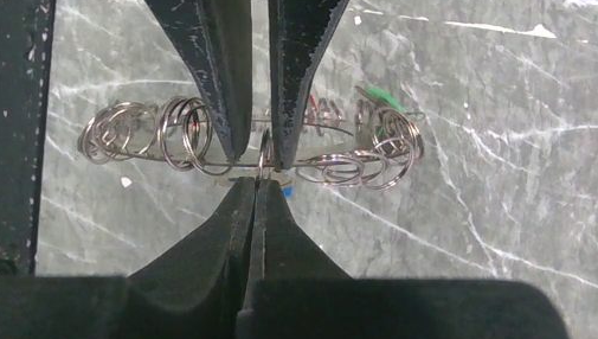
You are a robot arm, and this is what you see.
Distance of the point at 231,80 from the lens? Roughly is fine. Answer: 5 in.
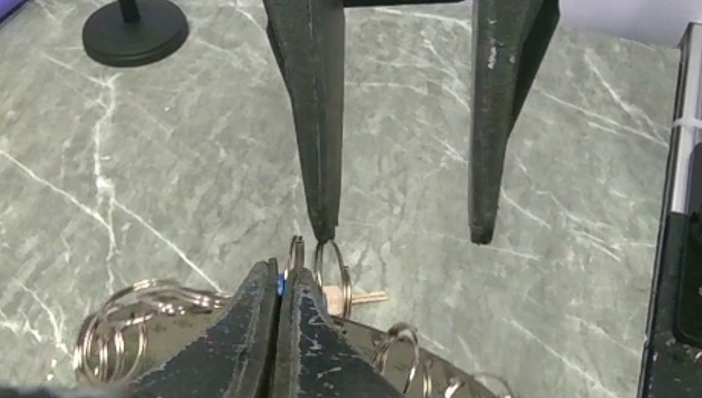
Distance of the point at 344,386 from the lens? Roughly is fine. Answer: 3 in.
